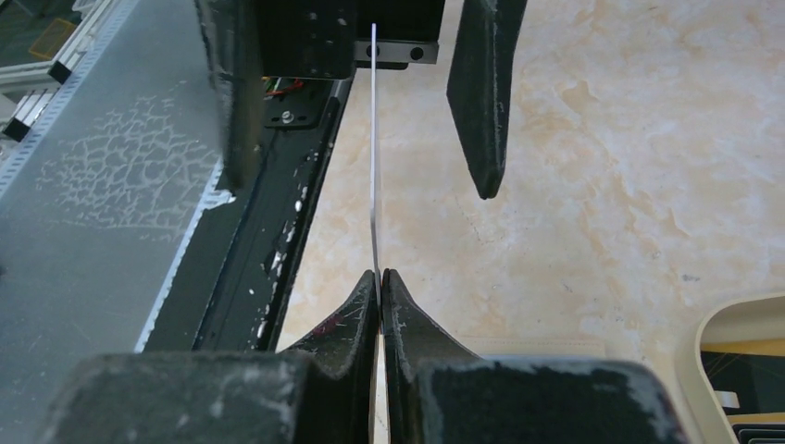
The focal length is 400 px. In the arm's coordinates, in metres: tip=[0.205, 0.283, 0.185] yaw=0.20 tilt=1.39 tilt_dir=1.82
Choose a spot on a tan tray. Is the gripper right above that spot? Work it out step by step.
Tan tray: pixel (748, 319)
Spot straight below the gripper: (440, 364)
Gap right in the image ≈ 0.192 m
Gap up in the image ≈ 0.013 m
Image right, in the arm's axes = (cos(yaw), sin(yaw)) = (cos(0.20), sin(0.20)) = (0.980, 0.199)
Image up, in the arm's axes = (-sin(yaw), cos(yaw)) = (-0.199, 0.980)
Move = gap right × image right + gap up × image up = 0.192 × (0.980, 0.199) + 0.013 × (-0.199, 0.980) = (0.186, 0.051) m
Target = tip + move = (0.205, 0.283) + (0.186, 0.051) = (0.391, 0.334) m
Length of the move = √(0.186² + 0.051²) = 0.193 m
Lined up (within 0.02 m)? 0.193 ≥ 0.02, so no
